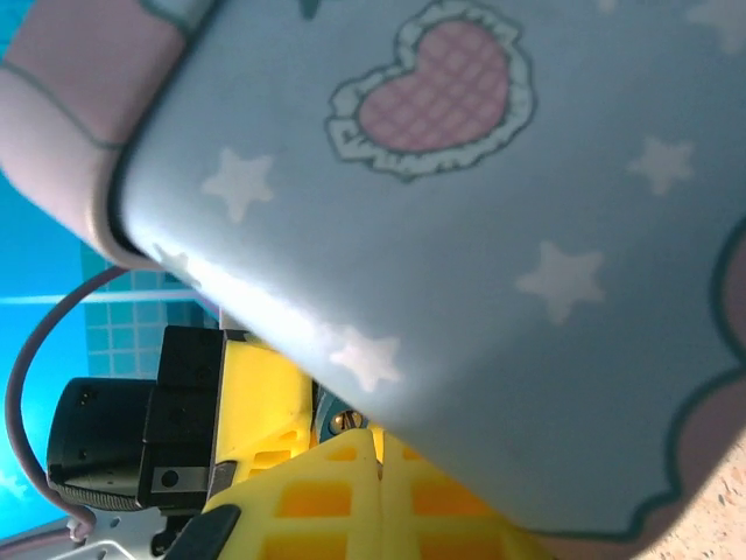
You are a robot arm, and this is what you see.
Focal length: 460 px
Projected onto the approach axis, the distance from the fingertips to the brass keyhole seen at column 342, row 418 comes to 19mm.
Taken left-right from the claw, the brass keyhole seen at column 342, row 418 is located 10mm left.
